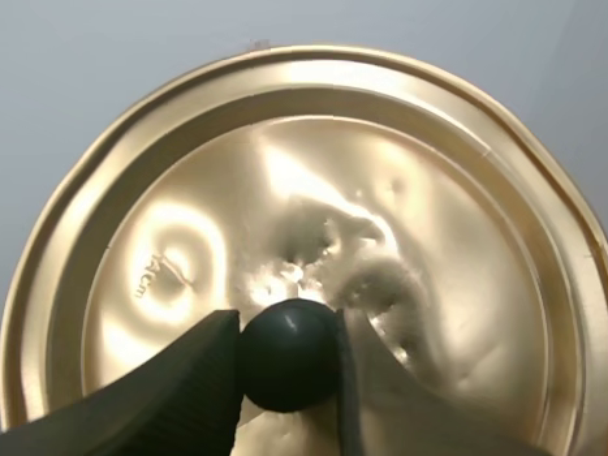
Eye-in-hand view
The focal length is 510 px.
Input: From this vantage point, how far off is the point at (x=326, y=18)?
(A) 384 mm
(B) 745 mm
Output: A
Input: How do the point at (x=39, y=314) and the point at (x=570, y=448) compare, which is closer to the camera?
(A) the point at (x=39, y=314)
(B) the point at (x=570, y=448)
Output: B
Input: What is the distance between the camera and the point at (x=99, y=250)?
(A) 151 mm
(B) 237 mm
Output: A
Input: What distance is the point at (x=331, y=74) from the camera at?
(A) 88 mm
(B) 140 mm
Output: B
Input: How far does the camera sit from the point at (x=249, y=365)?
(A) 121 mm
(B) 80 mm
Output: A
